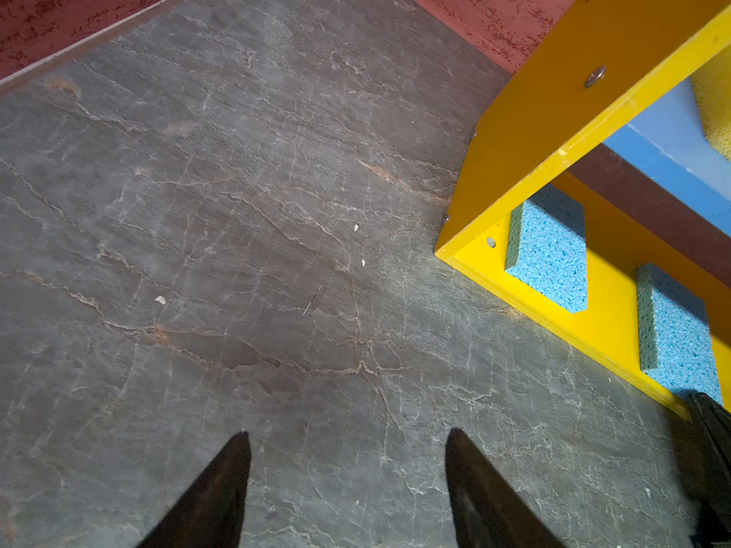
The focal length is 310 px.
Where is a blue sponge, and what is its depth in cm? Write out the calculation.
Pixel: (678, 362)
Opposite edges: (661, 270), (683, 394)
Apparent size = √((683 − 661)² + (394 − 270)²) = 126 px
True size ≈ 11.8 cm
Depth = focal length × true size ÷ apparent size = 310 × 11.8 ÷ 126 = 29.0 cm
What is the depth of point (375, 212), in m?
0.263
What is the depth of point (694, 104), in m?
0.187
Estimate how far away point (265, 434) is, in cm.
17.6
